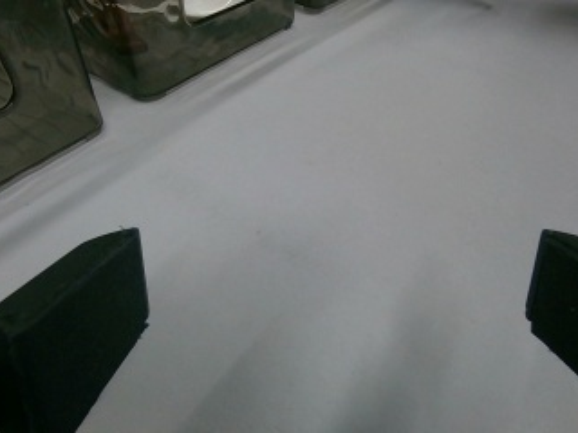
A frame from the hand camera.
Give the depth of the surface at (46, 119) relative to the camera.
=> approx. 6.8 in
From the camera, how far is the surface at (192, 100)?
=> approx. 8.9 in
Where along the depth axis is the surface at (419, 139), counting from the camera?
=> approx. 8.5 in
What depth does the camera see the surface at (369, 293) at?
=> approx. 5.9 in
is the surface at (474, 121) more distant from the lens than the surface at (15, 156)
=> yes
